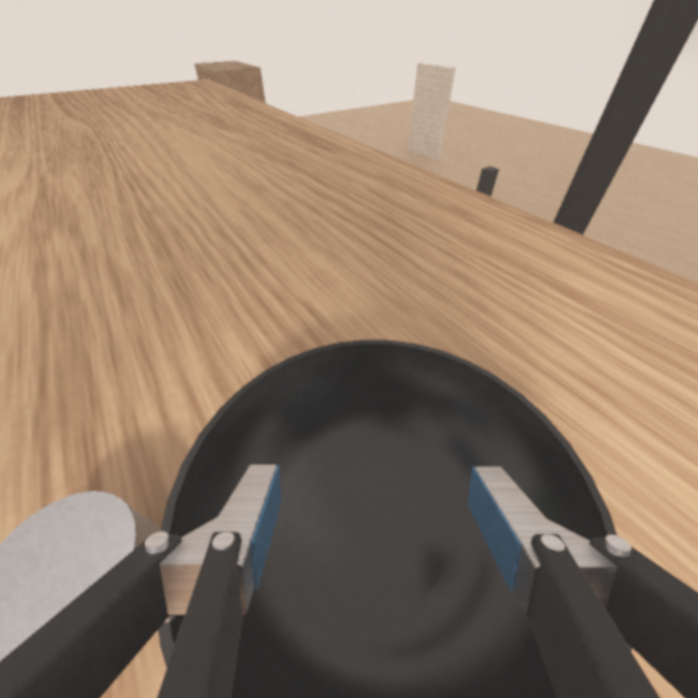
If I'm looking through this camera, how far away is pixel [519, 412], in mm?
140
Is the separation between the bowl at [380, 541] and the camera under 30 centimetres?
Yep.
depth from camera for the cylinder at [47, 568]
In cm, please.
10.8
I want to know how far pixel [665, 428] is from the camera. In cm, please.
17.8
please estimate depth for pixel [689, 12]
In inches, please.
42.4
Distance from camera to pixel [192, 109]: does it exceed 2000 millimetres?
Nope.
